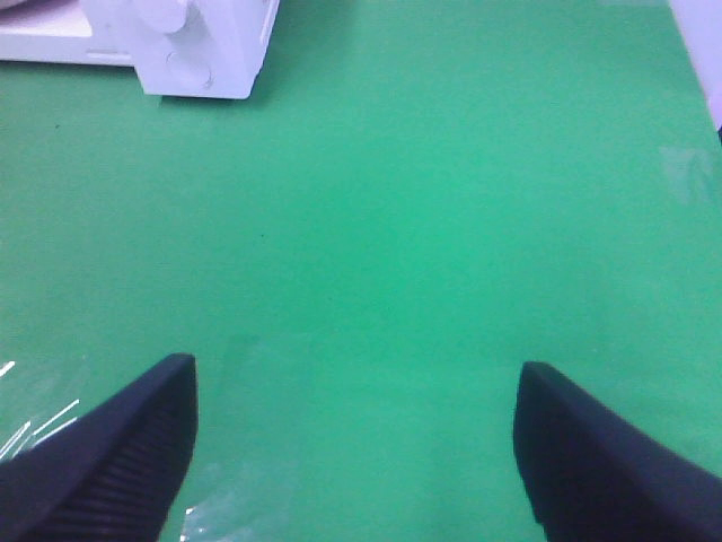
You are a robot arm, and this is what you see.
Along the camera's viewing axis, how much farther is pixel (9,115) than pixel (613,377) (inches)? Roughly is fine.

5 inches

